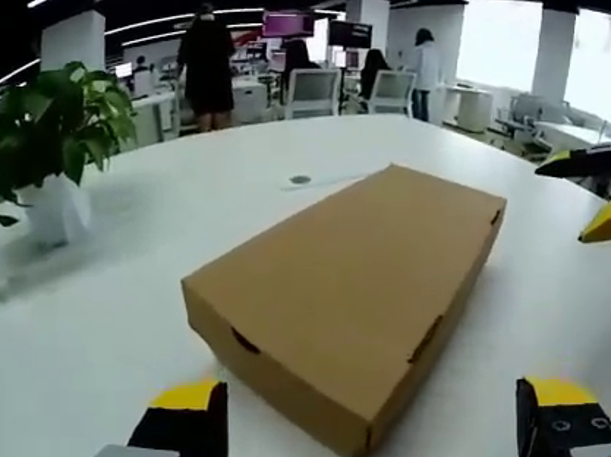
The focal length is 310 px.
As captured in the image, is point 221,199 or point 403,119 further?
point 403,119

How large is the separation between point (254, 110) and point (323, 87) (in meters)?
0.836

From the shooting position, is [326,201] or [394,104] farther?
[394,104]

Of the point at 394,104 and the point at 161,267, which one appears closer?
the point at 161,267

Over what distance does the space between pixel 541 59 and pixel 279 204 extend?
5.366m

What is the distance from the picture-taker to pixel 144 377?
0.234 metres

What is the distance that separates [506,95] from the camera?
13.262 feet

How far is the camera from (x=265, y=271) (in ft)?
0.688

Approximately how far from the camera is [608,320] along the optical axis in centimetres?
22.5

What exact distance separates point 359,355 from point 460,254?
0.402ft

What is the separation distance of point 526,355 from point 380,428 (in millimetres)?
185

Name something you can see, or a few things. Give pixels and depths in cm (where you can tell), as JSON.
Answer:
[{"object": "round white table", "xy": [85, 353]}, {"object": "potted green plant", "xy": [41, 141]}, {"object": "closed brown cardboard shoe box", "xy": [349, 287], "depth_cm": 19.3}]

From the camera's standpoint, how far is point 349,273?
20.5 cm

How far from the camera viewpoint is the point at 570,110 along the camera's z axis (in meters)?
3.088

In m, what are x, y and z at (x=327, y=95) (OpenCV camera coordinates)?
(0.155, -1.208, 2.654)

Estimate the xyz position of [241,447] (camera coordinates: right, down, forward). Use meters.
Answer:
(-0.056, 0.155, 0.182)

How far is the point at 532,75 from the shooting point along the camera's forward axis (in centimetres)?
357.2

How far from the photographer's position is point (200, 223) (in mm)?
466
